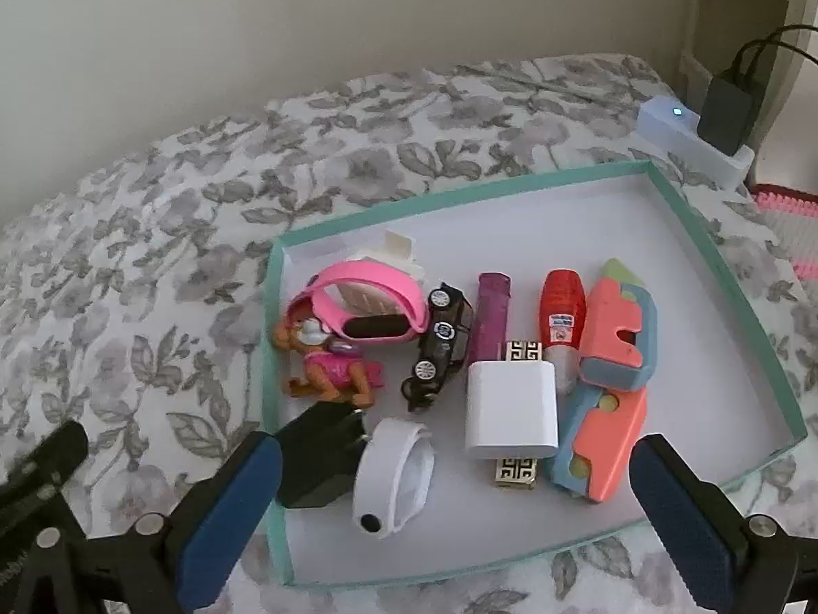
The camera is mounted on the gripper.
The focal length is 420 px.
Q: Any idea how wide the white charger cube seen at (511, 396) is?
A: around 40 mm
Q: How far apart, point to point, are the black toy car seen at (442, 347) and the white charger cube seen at (511, 396)?
A: around 50 mm
